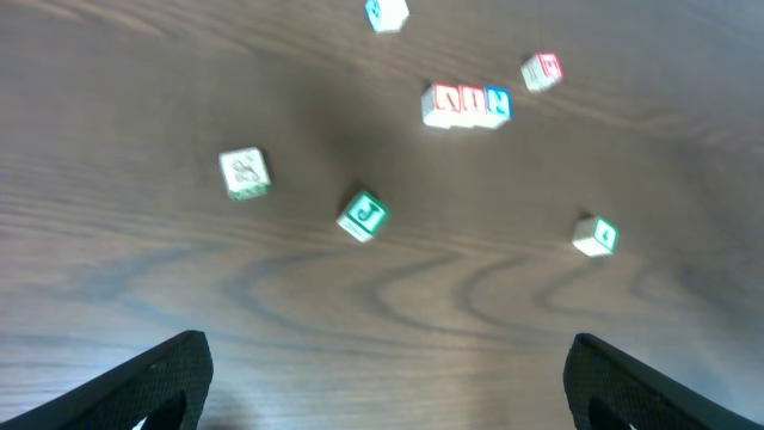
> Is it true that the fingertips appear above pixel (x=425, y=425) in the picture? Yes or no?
Yes.
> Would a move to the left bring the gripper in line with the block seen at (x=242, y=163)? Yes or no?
Yes
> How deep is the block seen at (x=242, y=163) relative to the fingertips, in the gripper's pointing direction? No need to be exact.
The gripper's remaining advance to be level with the block seen at (x=242, y=163) is 0.22m.
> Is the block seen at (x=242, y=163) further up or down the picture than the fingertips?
In the picture, the block seen at (x=242, y=163) appears further up.
